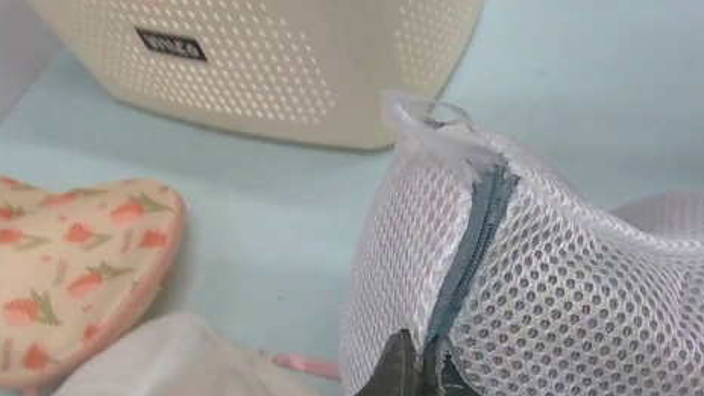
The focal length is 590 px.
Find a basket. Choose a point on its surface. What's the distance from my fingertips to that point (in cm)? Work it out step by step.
Where the fingertips would meet: at (421, 352), depth ≈ 14.9 cm
Basket: at (269, 26), depth ≈ 38.1 cm
Ahead = object depth - fingertip depth = 38.1 - 14.9 = 23.2 cm
Right of the fingertips ≈ -10.1 cm
Down from the fingertips ≈ -18.3 cm
Straight-line distance = √(ahead² + right² + down²) = √(23.2² + (-10.1)² + (-18.3)²) = 31.2 cm
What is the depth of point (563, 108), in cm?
47.6
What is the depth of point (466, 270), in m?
0.15
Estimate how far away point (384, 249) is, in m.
0.17
